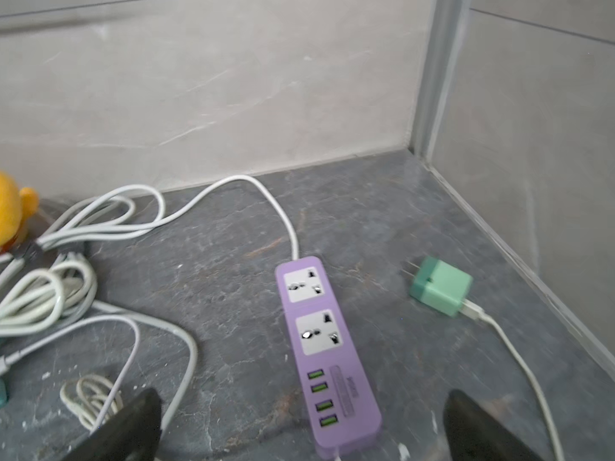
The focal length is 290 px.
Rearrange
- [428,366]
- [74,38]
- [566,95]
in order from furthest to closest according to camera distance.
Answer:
1. [74,38]
2. [566,95]
3. [428,366]

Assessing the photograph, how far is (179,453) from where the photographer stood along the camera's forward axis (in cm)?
21.4

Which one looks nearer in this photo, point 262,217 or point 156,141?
point 262,217

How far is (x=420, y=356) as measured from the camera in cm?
25.4

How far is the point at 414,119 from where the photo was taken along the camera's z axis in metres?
0.506

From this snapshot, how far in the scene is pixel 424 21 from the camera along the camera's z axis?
1.371 feet

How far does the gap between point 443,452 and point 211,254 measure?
0.959 ft

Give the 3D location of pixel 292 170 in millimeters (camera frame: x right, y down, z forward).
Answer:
(-26, -92, 475)

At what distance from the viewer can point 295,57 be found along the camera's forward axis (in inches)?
16.20

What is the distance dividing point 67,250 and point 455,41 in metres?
0.580

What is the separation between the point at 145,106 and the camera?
0.414 m

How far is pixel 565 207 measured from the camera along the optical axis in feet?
1.045

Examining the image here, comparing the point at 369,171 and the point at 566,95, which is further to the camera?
the point at 369,171

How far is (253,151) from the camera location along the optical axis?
0.484 metres

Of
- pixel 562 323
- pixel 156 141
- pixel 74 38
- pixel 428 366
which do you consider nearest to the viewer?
pixel 428 366

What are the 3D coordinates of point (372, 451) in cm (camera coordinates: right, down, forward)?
(4.8, 15.3, 20.7)

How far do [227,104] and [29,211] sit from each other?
0.276 m

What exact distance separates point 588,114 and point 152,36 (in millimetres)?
495

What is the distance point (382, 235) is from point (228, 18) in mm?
323

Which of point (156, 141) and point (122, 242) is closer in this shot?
point (122, 242)

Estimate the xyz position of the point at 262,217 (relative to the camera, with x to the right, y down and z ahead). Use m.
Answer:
(-0.062, -0.016, 0.398)

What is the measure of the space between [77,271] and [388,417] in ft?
1.177

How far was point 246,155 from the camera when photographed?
0.487 m
